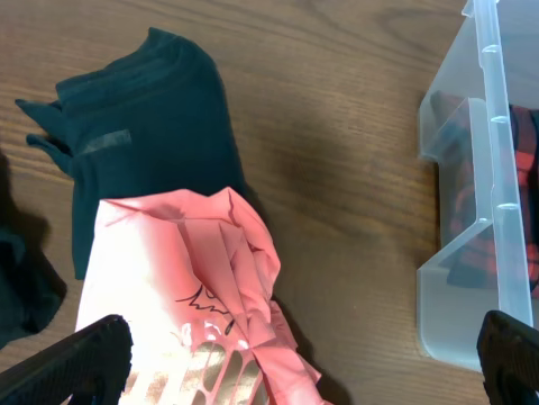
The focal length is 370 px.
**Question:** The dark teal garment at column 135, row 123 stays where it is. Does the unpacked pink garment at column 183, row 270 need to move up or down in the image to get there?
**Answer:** up

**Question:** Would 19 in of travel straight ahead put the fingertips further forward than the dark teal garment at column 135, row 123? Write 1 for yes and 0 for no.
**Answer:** 1

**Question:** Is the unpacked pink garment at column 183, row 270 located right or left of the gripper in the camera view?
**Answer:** left

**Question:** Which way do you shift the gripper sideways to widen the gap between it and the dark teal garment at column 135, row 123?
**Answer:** right

